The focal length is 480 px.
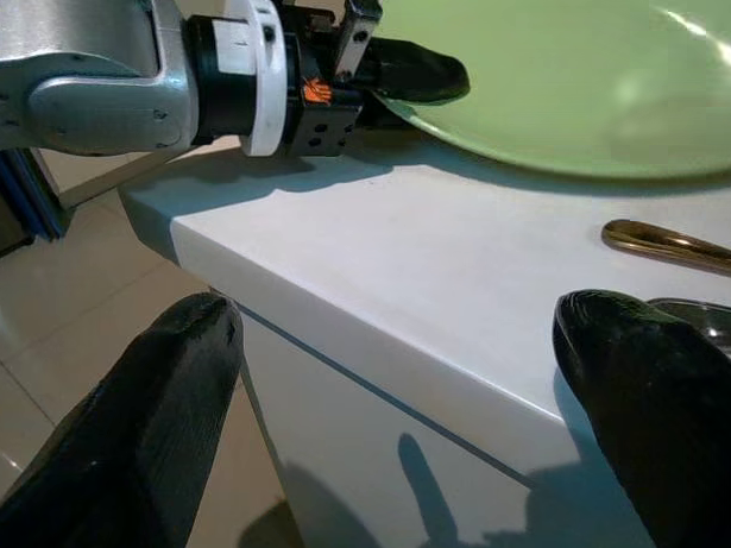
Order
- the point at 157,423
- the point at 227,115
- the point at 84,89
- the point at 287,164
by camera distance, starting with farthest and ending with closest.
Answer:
the point at 287,164 → the point at 227,115 → the point at 84,89 → the point at 157,423

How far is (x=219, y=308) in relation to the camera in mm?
93

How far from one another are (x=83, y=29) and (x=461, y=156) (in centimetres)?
15.9

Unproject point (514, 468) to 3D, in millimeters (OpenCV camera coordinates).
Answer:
(45, 59, 147)

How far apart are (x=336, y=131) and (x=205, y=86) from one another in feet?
0.193

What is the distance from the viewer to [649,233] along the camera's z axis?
0.172 meters

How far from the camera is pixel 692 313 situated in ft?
0.465

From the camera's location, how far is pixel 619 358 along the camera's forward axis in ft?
0.256

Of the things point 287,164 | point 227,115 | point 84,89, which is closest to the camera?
point 84,89

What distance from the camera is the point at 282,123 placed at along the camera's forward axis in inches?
7.90

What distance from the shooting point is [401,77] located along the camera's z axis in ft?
0.714

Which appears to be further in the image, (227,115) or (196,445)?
(227,115)

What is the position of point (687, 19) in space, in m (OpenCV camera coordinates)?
(0.183, -0.145, 0.273)

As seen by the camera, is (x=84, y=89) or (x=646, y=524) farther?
(x=84, y=89)

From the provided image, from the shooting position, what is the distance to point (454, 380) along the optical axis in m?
0.140

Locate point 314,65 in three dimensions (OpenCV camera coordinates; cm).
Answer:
(-2.1, -8.5, 19.6)

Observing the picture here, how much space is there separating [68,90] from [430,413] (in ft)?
0.535

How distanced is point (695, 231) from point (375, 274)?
0.391 feet

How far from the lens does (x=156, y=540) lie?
2.48 inches

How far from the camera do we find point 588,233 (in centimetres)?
18.0

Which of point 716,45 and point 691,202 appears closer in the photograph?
point 691,202

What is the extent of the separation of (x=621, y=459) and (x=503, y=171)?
15.9cm

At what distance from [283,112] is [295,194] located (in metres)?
0.035
